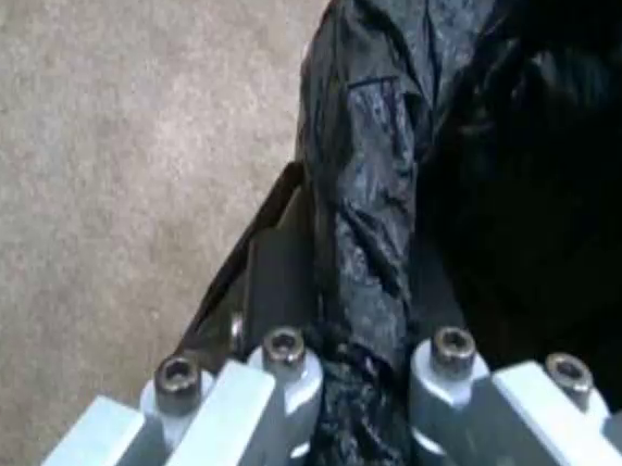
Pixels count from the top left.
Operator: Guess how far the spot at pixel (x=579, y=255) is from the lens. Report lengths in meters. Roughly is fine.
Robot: 0.21 meters
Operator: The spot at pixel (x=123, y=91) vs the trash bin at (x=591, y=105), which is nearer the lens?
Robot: the trash bin at (x=591, y=105)
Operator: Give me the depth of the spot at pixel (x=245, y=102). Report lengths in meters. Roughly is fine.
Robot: 0.64 meters
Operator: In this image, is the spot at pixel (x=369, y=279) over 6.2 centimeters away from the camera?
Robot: yep
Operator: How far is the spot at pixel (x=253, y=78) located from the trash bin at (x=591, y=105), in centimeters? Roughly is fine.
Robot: 53 centimeters
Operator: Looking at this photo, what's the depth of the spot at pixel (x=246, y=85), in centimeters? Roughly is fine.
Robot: 66 centimeters
